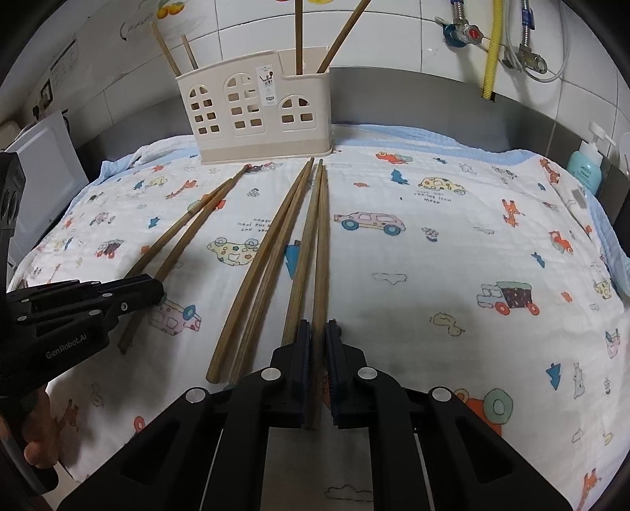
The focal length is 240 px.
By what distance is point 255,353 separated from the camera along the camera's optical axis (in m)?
0.122

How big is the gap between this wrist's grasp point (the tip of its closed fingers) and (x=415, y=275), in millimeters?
74

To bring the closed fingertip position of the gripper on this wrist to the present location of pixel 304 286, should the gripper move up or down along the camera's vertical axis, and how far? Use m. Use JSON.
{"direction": "up", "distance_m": 0.025}

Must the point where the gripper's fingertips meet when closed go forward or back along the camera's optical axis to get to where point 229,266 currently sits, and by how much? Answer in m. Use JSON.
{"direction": "forward", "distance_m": 0.037}

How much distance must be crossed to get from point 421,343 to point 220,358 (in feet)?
0.358

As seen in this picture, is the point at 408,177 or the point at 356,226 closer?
the point at 356,226

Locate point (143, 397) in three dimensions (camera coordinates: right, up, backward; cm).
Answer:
(-10.2, -7.8, -10.2)

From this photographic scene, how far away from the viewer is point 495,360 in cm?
10.3

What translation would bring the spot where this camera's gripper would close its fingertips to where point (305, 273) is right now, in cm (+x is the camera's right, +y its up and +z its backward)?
(-0.7, 3.2, -2.5)

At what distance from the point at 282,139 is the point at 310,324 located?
0.235 metres

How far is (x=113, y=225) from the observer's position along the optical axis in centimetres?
23.2

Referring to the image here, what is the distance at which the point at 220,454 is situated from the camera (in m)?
0.043

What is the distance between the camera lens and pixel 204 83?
208mm

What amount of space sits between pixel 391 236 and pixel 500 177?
0.744 feet

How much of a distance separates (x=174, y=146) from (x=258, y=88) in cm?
24.7

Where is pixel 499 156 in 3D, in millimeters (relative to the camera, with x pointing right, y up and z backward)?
(312, 188, -288)

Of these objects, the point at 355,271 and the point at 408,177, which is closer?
the point at 355,271

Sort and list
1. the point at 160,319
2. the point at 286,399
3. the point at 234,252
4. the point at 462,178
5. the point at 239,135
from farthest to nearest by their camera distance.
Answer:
the point at 239,135
the point at 462,178
the point at 234,252
the point at 160,319
the point at 286,399

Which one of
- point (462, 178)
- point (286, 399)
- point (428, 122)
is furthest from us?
point (428, 122)

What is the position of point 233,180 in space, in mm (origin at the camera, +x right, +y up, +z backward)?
(-92, 98, -251)

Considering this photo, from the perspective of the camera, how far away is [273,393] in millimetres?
72

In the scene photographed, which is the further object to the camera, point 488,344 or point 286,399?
point 488,344

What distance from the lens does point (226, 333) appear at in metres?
0.127

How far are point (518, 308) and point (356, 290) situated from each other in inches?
4.66

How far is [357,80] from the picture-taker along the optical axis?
0.932 ft

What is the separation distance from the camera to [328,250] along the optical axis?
0.169 meters

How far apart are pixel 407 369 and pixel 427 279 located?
0.063m
